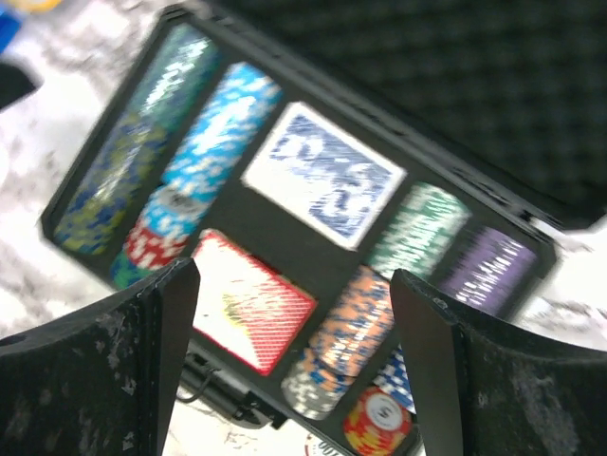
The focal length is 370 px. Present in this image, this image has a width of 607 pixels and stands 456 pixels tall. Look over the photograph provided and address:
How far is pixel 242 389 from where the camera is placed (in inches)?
12.12

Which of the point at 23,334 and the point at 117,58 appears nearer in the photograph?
the point at 23,334

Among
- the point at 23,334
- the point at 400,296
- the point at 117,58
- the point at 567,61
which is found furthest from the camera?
the point at 117,58

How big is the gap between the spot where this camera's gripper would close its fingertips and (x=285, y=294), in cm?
11.2

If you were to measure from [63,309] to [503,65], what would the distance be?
41.5 cm

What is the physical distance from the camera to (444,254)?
24.4 cm

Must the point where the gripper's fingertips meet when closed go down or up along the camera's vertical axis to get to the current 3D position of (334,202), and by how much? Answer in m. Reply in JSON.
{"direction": "up", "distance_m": 0.038}

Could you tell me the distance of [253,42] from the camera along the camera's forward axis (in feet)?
0.862

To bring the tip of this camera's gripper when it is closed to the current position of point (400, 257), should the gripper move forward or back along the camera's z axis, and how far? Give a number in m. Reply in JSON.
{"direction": "forward", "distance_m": 0.093}

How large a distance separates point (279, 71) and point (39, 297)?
0.994 ft

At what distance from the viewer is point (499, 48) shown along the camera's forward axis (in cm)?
24.4

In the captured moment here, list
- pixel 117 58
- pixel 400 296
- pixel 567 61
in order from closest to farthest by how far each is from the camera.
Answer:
pixel 400 296 → pixel 567 61 → pixel 117 58

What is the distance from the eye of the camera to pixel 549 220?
238mm

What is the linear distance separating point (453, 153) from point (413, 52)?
0.072m

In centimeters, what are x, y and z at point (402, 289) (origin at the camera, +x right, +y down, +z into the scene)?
(3.4, 2.1, 13.3)

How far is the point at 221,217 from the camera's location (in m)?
0.268

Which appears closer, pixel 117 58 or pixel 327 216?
pixel 327 216

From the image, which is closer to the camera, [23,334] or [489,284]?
[23,334]

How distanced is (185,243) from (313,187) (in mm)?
103

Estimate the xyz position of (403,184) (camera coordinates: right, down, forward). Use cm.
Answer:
(6.5, -3.1, 25.1)

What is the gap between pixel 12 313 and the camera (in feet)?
1.145

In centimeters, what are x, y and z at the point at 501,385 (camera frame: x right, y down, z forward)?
(3.4, 2.7, 6.4)

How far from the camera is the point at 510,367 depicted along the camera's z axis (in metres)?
0.061

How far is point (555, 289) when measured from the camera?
0.971ft

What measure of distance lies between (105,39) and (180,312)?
1.027ft

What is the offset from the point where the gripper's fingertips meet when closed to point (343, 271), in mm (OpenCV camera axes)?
(32, 9, 108)

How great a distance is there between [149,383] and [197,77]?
21.9cm
